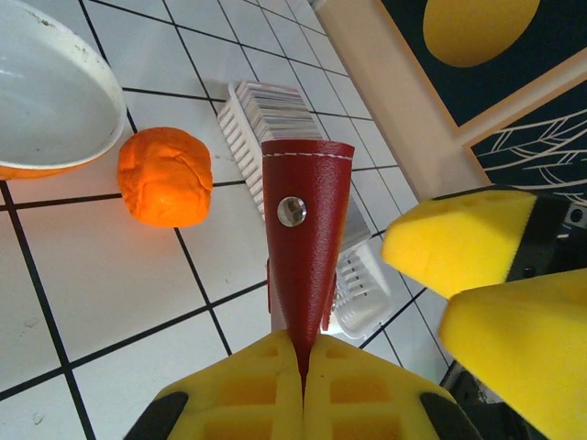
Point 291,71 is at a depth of 541 mm.
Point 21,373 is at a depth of 183 mm.
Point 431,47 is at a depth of 660 mm.
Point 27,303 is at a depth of 197 mm.
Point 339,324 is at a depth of 302 mm.
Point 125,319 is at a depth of 228 mm.
